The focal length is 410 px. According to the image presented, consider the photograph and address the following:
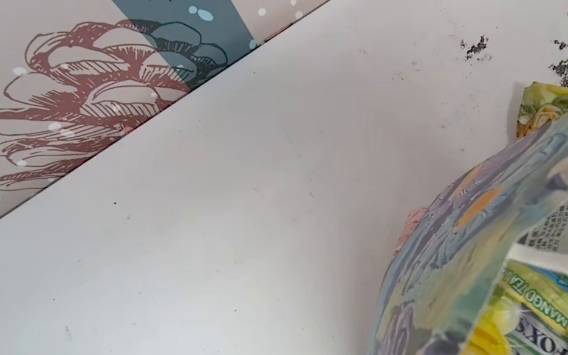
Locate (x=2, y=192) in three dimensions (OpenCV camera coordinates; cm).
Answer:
(-28.9, 2.1, 50.8)

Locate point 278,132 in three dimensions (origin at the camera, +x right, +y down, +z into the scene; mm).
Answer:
(-1, -40, 435)

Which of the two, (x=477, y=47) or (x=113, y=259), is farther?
(x=113, y=259)

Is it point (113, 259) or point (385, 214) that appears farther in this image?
point (113, 259)

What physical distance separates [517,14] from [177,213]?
38.9 cm

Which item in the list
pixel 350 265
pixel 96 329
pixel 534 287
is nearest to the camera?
pixel 534 287

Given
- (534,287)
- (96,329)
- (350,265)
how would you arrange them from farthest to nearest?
(96,329) > (350,265) > (534,287)

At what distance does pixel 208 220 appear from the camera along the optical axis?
426mm

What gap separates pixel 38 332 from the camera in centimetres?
44.5

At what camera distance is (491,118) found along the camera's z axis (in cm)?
36.5

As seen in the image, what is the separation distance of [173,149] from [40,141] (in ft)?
0.421

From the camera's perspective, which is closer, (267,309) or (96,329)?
(267,309)

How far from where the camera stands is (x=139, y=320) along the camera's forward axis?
1.357ft

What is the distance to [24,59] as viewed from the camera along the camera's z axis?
42.2 cm

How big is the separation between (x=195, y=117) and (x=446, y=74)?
26.4cm

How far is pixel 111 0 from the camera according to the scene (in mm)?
413

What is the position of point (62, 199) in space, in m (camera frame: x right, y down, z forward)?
(-0.225, 0.026, 0.492)

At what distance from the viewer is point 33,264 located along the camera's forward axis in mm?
474

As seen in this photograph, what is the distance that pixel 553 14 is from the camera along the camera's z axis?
14.96 inches

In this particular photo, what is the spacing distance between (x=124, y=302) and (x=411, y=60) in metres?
0.359

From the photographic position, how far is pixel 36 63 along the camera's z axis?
0.428 meters

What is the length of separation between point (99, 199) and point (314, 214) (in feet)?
0.761

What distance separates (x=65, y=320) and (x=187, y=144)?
20.0cm
